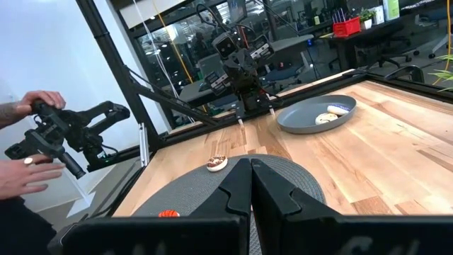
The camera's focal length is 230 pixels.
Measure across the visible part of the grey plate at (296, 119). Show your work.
Physical span ≈ 18.6 cm
Edges: (277, 122), (355, 107)
Apparent span = √((355 - 277)² + (122 - 107)²) = 79 px
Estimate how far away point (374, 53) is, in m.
3.162
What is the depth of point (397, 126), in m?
0.428
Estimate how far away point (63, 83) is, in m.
2.658
